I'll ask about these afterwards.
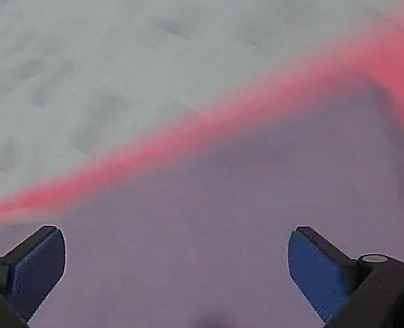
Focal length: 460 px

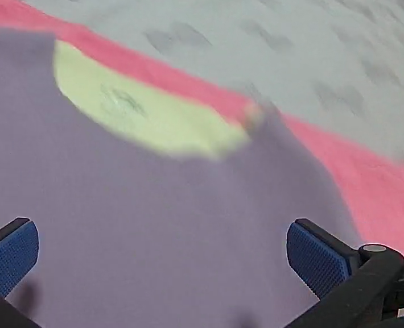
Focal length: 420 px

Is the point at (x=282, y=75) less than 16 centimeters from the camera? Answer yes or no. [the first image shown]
no
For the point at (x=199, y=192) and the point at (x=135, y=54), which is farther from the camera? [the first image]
The point at (x=135, y=54) is further.
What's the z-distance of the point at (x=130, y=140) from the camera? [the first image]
33.0 centimeters or so.
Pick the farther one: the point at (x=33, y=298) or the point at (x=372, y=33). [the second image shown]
That's the point at (x=372, y=33).
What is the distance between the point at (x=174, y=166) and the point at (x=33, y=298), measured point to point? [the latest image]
About 11.3 centimeters.
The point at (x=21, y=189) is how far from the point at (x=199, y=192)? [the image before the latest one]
Somewhere around 17.9 centimeters.
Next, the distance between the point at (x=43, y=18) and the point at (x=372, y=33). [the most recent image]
Best guess: 41.5 centimeters.
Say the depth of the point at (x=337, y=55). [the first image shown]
Around 27.4 centimeters.
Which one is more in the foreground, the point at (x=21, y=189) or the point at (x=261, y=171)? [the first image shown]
That would be the point at (x=261, y=171).
